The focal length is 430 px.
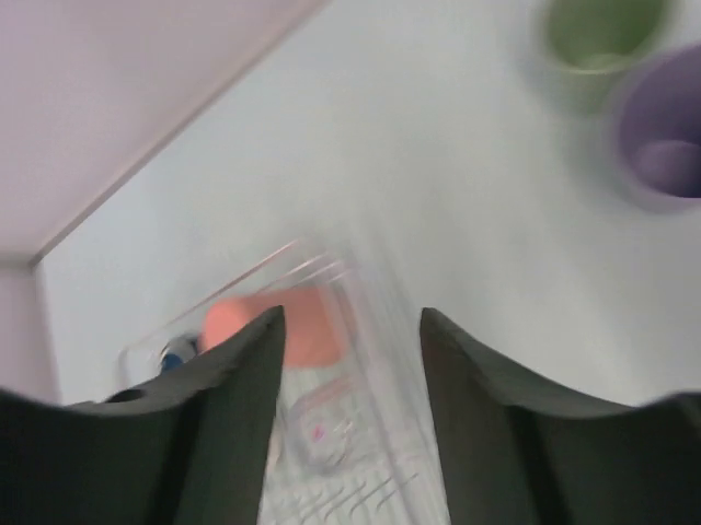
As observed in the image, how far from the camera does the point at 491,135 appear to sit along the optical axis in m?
0.400

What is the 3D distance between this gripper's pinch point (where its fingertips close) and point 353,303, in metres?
0.321

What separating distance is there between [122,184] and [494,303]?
653 mm

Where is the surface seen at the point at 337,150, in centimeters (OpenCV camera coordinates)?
(-2.0, -13.2, 49.2)

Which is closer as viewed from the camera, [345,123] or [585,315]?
[585,315]

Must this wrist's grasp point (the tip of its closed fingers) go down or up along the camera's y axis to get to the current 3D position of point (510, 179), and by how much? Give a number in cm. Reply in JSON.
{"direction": "up", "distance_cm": 9.5}

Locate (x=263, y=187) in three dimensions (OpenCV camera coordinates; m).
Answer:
(-0.118, -0.100, 0.551)

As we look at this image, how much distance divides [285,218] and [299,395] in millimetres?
213

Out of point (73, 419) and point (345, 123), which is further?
point (345, 123)

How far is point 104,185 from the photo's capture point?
2.445 feet

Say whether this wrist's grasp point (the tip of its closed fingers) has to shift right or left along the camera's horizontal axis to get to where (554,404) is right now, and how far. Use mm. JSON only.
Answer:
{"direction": "right", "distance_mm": 32}

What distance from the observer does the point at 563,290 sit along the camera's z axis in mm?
360

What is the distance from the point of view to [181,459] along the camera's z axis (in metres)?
0.063

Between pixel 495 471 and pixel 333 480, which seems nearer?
pixel 495 471

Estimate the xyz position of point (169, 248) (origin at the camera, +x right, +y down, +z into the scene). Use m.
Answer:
(-0.283, -0.025, 0.649)

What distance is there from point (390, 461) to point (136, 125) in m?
0.586

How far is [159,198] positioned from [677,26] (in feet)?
2.165

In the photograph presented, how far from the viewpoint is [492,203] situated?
1.299ft

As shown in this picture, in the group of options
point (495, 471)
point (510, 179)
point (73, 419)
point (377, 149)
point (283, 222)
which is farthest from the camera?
point (283, 222)

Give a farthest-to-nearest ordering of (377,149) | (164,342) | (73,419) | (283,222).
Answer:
(164,342)
(283,222)
(377,149)
(73,419)

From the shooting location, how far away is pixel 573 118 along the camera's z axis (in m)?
0.363

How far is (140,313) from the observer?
2.224 feet

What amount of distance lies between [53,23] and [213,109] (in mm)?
202

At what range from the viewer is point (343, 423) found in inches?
13.23

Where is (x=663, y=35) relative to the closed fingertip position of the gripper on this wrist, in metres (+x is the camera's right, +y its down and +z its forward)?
(0.185, -0.155, 0.104)

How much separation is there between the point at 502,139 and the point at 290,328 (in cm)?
25.8

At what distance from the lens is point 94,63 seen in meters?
0.520
